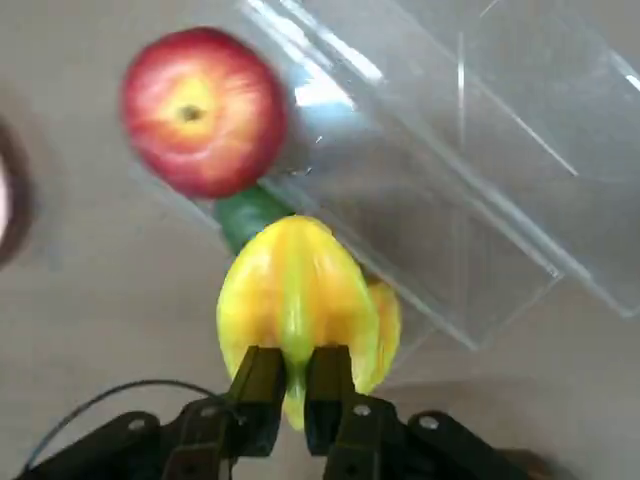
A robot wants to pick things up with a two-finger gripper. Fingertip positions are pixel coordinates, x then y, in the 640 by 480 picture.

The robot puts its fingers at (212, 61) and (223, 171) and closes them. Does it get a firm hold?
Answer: No

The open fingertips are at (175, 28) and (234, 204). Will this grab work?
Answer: Yes

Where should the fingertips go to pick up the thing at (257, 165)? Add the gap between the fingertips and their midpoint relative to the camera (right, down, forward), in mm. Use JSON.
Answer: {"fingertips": [[210, 19], [224, 205]], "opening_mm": 90, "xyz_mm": [-53, -64, 195]}

